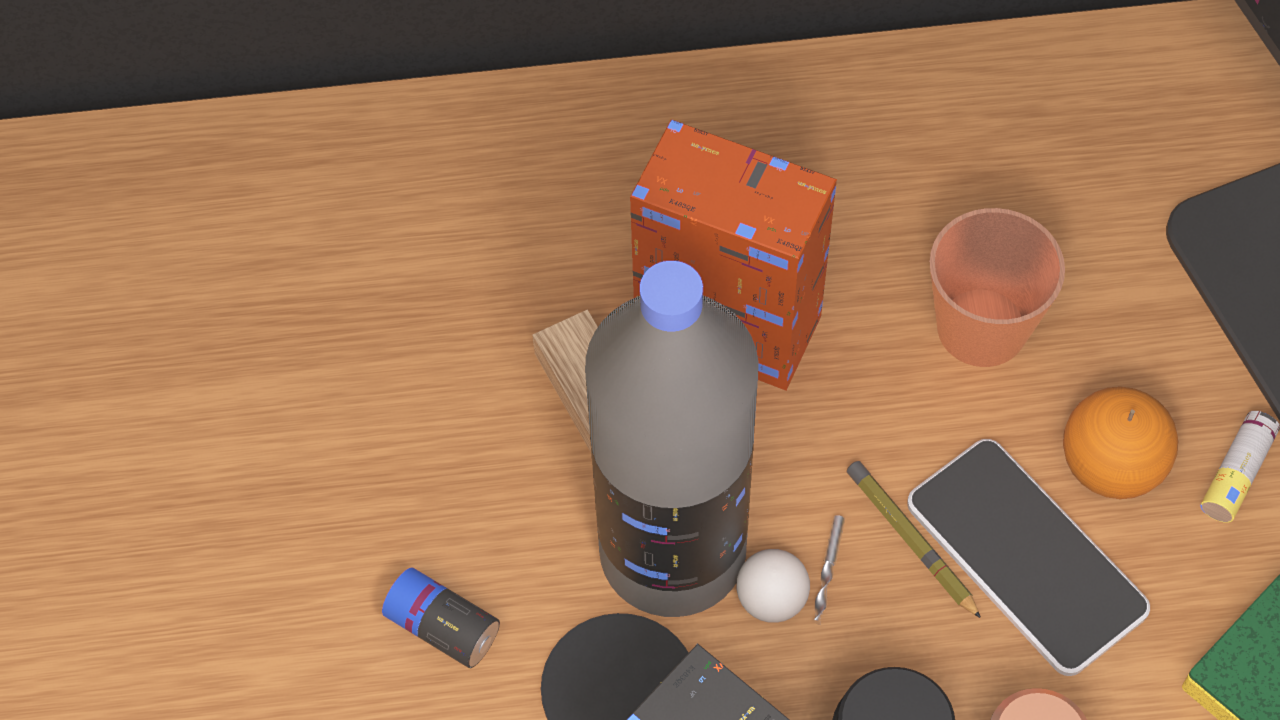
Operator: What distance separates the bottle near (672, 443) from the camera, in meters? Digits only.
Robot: 1.12
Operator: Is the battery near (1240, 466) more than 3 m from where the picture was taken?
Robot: Nope.
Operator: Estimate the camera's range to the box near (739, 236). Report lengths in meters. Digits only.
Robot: 1.26
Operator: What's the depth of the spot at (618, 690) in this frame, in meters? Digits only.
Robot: 1.30
